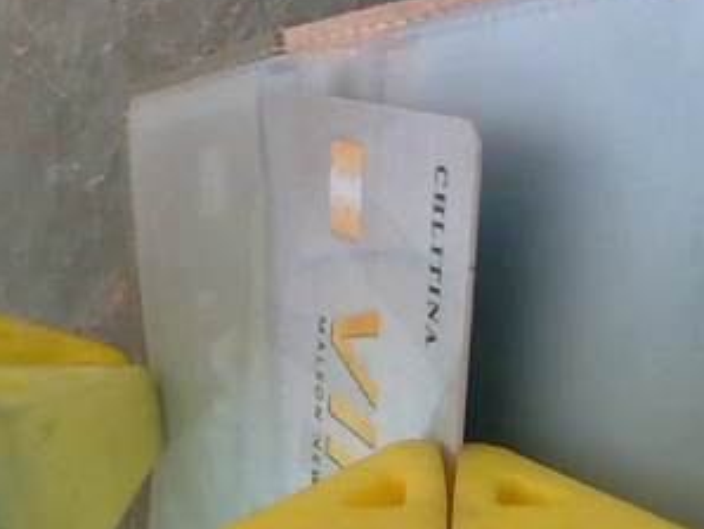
Check which of the surface at (490, 301) and the surface at (237, 138) is farther from the camera. -> the surface at (237, 138)
i need the depth for the surface at (357, 48) -> about 4.7 inches
what depth is the surface at (691, 34) at -> about 3.2 inches
What is the Euclidean distance between the surface at (197, 192) and the surface at (357, 48)? -> about 1.7 inches
is the surface at (197, 192) closer than 3 inches to the camera -> no
what depth is the surface at (686, 102) at -> about 3.2 inches
Give me the range from the camera to the surface at (114, 154). -> about 8.3 inches
